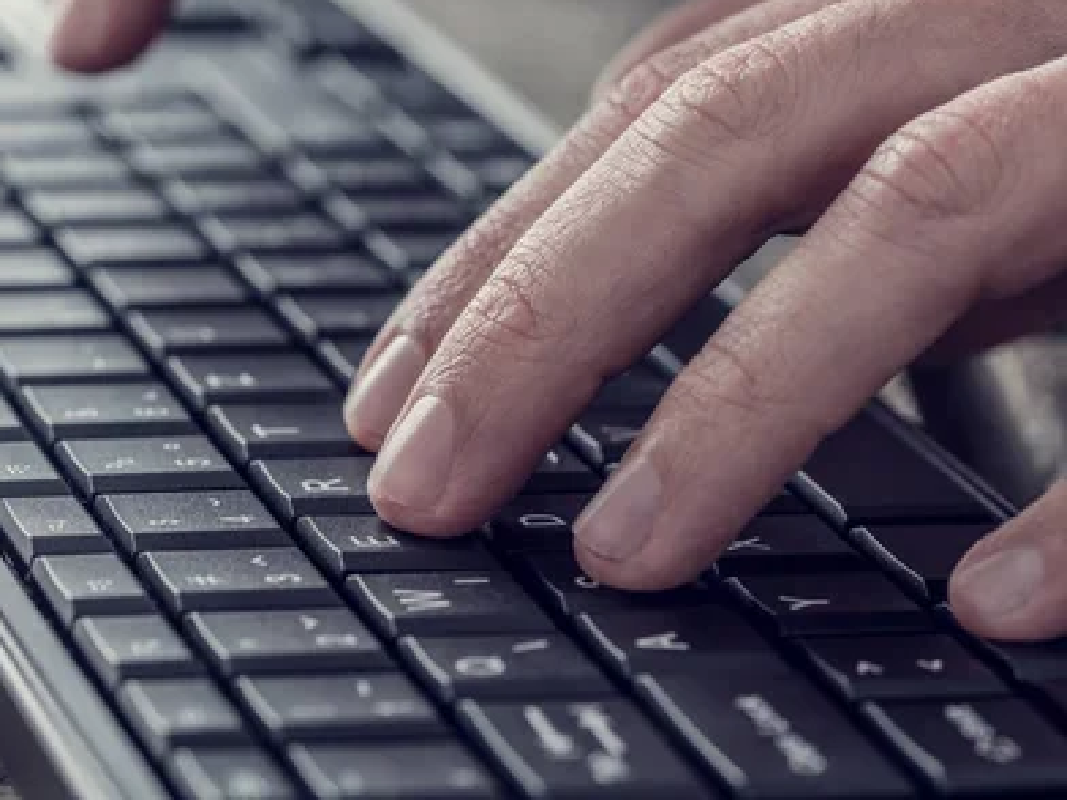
(1) Is the black keycap at pixel (504, 668) in excess of 20 inches from the lens? Write 1 for yes and 0 for no.
Solution: 0
(2) depth of the surface at (112, 570)
Don't use digits.
Solution: eleven inches
(3) How far is the surface at (728, 159) from where the picture was taken? Don't use digits.
Solution: twelve inches
